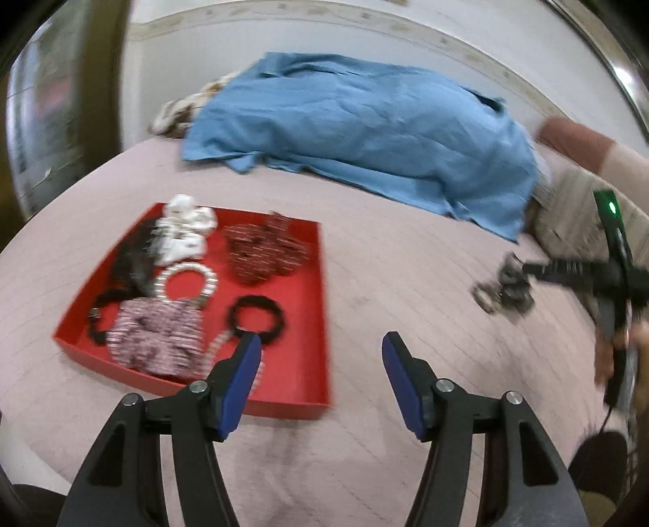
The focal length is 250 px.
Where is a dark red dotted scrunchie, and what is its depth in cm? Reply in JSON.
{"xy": [264, 255], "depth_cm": 25.2}
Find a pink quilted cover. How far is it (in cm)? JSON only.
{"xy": [405, 264], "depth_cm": 35.2}
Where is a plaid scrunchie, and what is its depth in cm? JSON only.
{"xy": [158, 336], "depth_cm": 15.4}
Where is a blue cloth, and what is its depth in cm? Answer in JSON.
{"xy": [365, 134], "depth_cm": 51.0}
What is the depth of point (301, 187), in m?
0.479
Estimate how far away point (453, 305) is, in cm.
30.4
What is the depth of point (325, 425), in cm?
16.1
